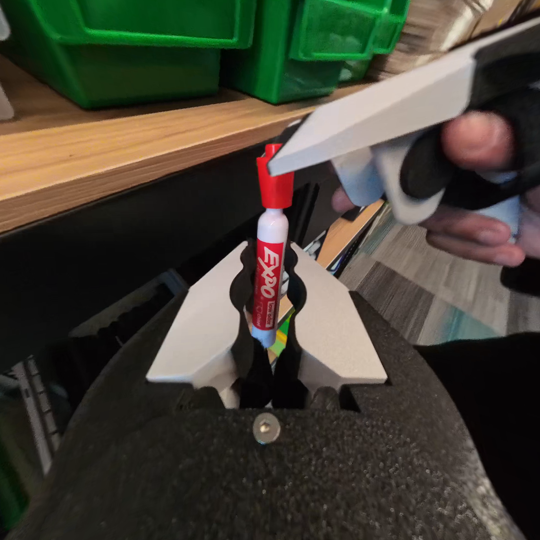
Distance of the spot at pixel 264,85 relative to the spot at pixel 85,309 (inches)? 6.5 inches
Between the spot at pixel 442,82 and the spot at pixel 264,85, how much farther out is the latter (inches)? 3.2 inches
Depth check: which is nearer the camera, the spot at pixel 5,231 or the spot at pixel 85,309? the spot at pixel 5,231
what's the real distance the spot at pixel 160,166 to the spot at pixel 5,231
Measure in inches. 2.1 inches
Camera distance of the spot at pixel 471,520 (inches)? 1.5 inches
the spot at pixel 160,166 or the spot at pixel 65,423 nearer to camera the spot at pixel 160,166
